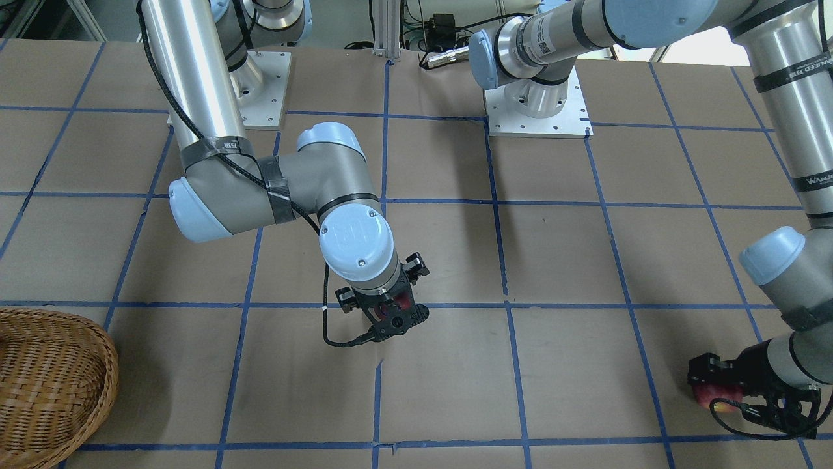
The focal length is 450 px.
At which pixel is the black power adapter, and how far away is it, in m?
(441, 30), 2.234 m
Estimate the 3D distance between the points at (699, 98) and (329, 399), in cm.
115.3
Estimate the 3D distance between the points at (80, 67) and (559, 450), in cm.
137.6
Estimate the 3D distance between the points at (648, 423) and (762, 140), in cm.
78.4
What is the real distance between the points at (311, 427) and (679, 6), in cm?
77.9
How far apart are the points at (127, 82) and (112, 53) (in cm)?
12.0
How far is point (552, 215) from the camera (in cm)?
97.8
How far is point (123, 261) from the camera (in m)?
0.869
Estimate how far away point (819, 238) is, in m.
0.573
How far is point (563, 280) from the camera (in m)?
0.899
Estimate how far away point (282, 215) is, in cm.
52.2
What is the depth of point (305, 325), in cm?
82.8
